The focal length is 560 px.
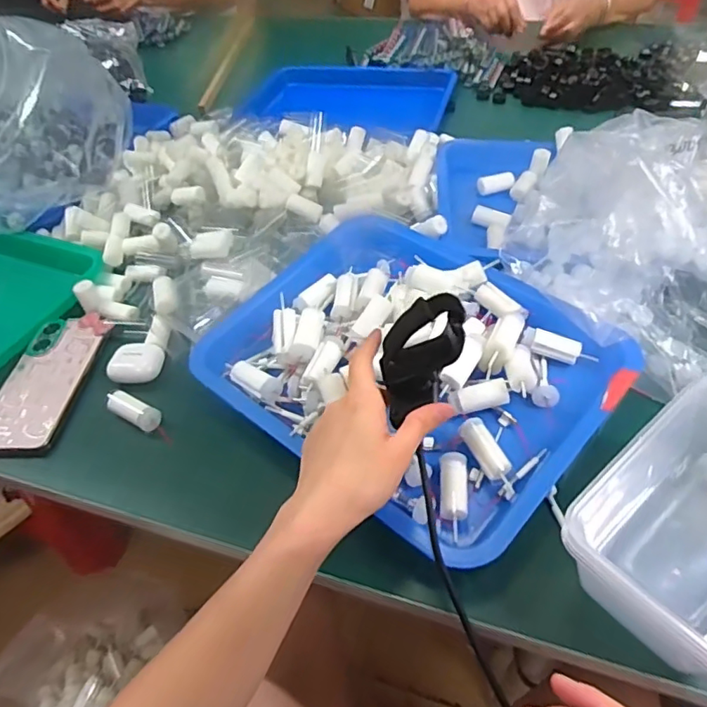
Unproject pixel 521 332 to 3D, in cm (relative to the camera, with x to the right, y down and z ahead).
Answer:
(14.9, -1.9, 49.6)

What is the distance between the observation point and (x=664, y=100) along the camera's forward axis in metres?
0.852

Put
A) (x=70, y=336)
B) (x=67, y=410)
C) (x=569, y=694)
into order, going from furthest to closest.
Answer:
(x=70, y=336) > (x=67, y=410) > (x=569, y=694)

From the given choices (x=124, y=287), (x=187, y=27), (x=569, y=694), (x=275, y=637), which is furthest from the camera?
(x=187, y=27)

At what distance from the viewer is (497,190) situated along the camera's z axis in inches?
26.20

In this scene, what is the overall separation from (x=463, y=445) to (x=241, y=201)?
39.5 centimetres

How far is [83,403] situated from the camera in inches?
20.79

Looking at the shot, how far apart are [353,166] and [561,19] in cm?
61.6

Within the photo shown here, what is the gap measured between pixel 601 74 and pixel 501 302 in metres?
0.584

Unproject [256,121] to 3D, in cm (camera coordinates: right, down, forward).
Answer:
(-13.9, -33.4, 81.1)

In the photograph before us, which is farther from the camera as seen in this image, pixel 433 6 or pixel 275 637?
pixel 433 6

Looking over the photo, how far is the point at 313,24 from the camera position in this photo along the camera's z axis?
116.2 cm

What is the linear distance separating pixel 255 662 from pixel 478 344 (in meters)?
0.291

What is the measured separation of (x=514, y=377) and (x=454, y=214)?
0.250 metres

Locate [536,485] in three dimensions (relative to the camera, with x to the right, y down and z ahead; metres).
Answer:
(0.132, 0.096, 0.403)

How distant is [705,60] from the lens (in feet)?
3.014

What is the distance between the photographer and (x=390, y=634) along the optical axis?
106.2 cm

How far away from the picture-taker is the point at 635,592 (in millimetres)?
318

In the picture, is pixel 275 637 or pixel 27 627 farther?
pixel 27 627

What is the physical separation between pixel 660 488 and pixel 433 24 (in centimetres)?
94.6

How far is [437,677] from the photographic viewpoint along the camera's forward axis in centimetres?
101.3

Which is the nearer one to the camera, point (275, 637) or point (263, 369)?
point (275, 637)

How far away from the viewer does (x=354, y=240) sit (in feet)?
1.932
